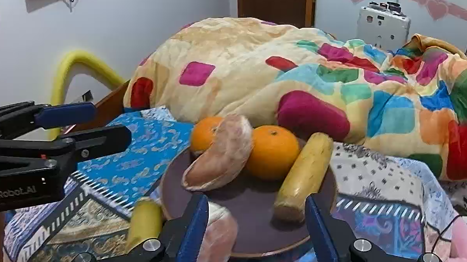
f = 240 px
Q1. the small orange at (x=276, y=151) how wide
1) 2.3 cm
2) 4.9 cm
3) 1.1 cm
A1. 2

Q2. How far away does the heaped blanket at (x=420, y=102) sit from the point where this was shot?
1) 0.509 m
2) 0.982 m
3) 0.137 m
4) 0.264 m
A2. 1

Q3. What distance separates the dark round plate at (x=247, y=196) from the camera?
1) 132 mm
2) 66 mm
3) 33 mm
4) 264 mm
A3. 4

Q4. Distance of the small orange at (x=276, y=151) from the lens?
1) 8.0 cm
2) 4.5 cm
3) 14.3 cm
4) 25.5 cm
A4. 4

